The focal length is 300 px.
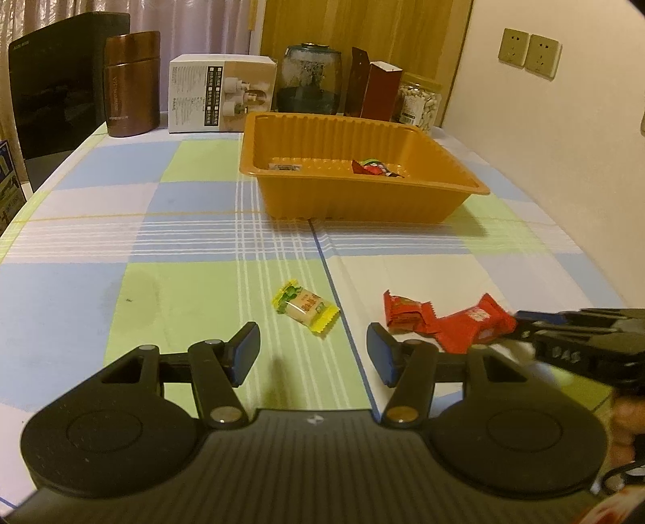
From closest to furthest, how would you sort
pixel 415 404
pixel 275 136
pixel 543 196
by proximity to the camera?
pixel 415 404 → pixel 275 136 → pixel 543 196

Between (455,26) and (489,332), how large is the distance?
767 millimetres

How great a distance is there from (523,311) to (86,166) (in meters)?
0.57

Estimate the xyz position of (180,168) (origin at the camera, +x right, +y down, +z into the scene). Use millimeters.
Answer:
(-182, -117, 370)

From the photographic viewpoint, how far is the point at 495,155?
0.58 m

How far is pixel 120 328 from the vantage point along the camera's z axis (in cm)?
18.2

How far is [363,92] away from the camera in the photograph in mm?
529

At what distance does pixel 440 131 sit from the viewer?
2.349 ft

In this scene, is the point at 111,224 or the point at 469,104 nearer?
the point at 111,224

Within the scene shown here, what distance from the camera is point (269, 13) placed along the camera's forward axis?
18.64 inches

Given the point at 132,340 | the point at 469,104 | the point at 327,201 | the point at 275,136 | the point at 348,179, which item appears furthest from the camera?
the point at 469,104

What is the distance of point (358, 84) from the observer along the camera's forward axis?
54.6cm

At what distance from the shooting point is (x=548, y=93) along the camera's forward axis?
39.4 centimetres

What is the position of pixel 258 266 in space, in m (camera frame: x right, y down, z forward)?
(-0.049, 0.010, 0.256)

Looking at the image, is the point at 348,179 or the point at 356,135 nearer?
the point at 348,179

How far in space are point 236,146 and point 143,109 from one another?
20.7 centimetres

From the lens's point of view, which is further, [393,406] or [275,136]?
[275,136]

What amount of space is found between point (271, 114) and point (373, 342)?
0.37 metres

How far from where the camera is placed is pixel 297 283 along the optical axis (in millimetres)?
248

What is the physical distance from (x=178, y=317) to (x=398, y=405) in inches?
7.24

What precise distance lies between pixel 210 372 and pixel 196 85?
495mm

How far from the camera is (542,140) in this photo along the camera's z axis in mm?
439

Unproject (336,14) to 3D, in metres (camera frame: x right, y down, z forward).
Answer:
(0.046, -0.525, 0.502)
